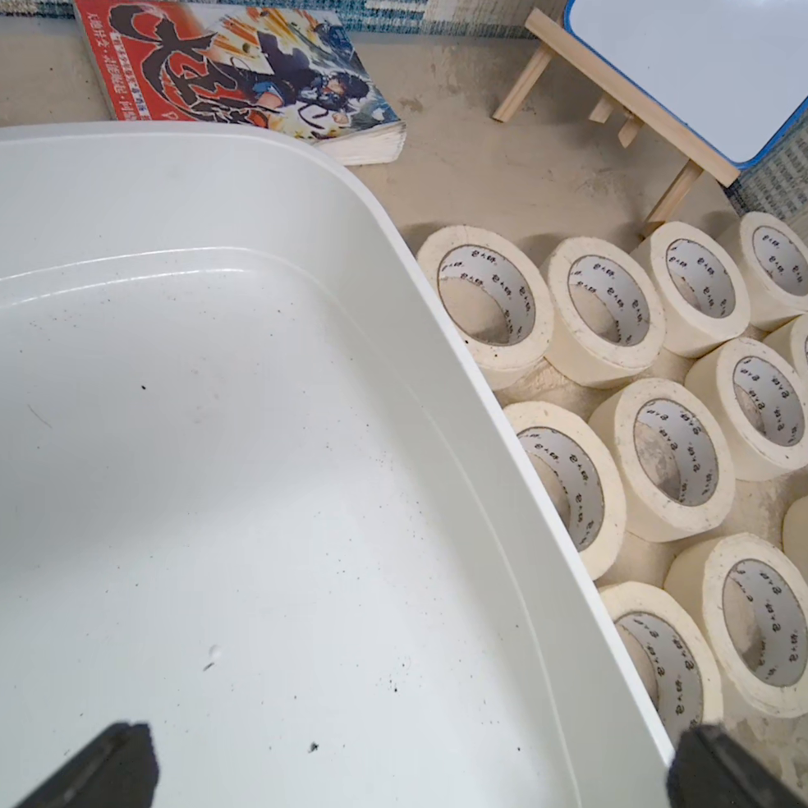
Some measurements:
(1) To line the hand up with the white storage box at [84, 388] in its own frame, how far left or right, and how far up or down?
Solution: left: 18.2 centimeters; down: 2.4 centimeters
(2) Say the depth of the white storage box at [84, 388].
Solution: 29.8 centimeters
